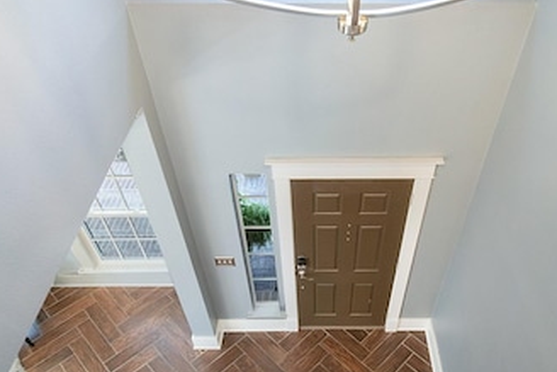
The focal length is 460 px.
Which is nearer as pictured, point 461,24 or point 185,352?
point 461,24

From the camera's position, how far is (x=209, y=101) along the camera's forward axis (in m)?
2.98

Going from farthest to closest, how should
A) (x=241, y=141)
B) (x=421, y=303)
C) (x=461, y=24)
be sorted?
1. (x=421, y=303)
2. (x=241, y=141)
3. (x=461, y=24)

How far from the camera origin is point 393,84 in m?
2.80

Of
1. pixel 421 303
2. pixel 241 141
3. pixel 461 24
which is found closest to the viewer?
pixel 461 24

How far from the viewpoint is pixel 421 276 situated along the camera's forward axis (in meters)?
3.91

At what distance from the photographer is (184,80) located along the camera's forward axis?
2.90m

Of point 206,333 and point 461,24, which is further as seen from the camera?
point 206,333

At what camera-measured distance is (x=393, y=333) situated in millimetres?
4334

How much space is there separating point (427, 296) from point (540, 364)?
2.05 metres

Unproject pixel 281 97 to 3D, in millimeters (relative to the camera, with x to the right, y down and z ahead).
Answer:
(32, -528, 2909)

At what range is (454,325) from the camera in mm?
3525

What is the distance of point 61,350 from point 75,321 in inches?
13.5

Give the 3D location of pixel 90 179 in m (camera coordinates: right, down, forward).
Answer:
(-0.88, -0.02, 2.28)

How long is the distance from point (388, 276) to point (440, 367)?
96 cm

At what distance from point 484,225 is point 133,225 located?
3.44 m

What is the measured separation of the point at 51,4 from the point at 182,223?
184 cm

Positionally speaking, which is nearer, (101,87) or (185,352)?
(101,87)

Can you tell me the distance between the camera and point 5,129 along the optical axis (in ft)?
5.53

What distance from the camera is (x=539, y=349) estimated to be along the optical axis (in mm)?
2077

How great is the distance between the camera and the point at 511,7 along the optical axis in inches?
96.5

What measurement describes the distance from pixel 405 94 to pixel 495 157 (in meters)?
0.73

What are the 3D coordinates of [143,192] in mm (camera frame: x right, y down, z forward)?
(-908, 67, 3234)
